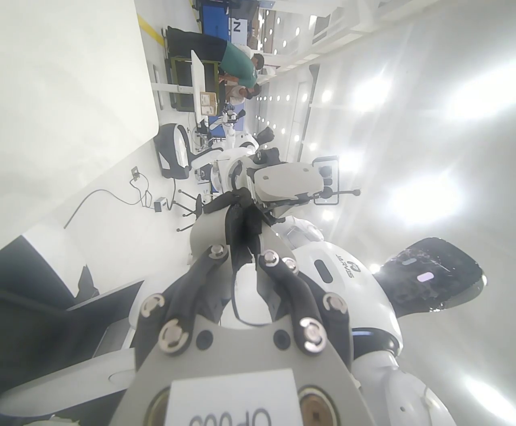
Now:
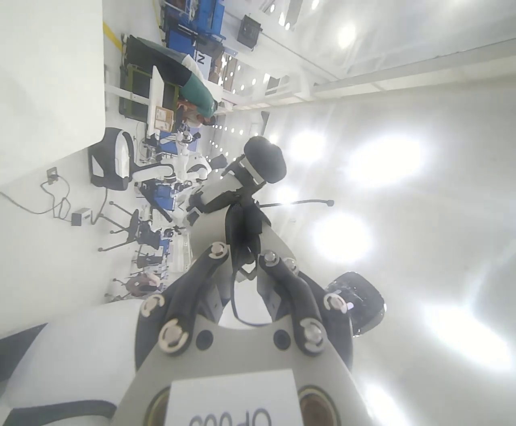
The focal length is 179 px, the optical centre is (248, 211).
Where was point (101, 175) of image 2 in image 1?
[168, 167]
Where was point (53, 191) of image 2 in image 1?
[138, 186]
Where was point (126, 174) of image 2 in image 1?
[186, 163]
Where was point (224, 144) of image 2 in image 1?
[270, 116]
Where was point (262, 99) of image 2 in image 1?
[309, 49]
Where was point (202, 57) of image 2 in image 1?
[238, 24]
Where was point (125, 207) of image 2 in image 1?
[190, 193]
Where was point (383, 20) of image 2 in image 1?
out of view
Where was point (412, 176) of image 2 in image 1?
out of view
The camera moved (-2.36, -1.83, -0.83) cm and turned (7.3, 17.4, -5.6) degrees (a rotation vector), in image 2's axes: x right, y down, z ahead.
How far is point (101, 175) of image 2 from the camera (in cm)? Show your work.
In image 1: (168, 167)
Lens distortion: small
Without the rotation = (168, 167) rotated by (-7.3, -17.4, 5.6) degrees = (99, 172)
Shift in y = 172 - 175 = -3 px, too small to triangulate
Estimated depth ≈ 173.9 cm
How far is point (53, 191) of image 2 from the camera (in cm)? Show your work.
In image 1: (138, 186)
Lens distortion: small
Without the rotation = (138, 186) rotated by (-7.3, -17.4, 5.6) degrees = (48, 189)
Shift in x = 48 - 53 = -5 px, too small to triangulate
Estimated depth ≈ 129.7 cm
